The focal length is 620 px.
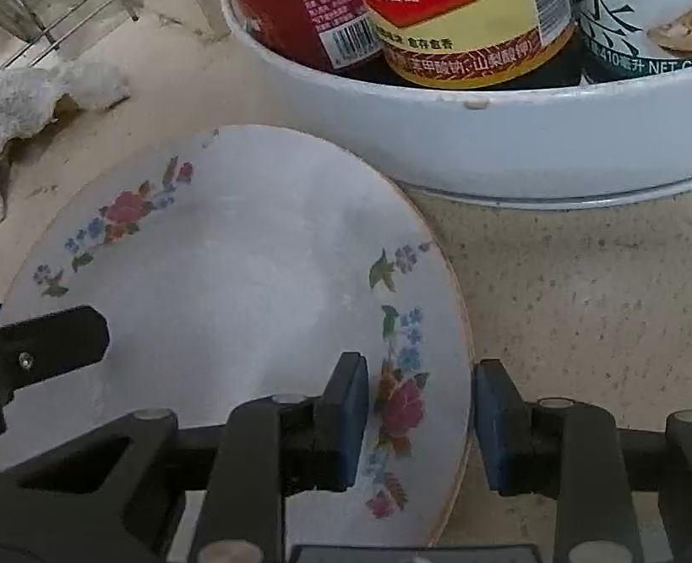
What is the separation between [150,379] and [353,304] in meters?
0.071

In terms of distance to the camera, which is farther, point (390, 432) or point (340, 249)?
point (340, 249)

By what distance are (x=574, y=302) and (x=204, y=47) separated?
267 millimetres

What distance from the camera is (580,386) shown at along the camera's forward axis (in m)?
0.168

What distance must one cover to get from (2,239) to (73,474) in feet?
0.932

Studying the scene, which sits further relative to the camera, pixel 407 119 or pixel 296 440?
pixel 407 119

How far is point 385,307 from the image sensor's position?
161 millimetres

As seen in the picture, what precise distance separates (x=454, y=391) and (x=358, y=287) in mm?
44

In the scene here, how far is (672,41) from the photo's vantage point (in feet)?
0.527

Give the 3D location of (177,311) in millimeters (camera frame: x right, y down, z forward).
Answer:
(-54, 10, 196)

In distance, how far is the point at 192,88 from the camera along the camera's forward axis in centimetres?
32.4

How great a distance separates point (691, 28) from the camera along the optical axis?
0.508 ft

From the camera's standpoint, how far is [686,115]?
0.151 m

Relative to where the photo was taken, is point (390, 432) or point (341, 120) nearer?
point (390, 432)

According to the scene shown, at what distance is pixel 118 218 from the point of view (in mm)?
203

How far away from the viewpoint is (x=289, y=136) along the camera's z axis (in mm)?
185

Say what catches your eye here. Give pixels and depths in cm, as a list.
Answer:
- white round tray (578, 145): 16.4 cm

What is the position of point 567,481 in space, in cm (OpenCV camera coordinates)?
(2.7, 2.6, 7.3)
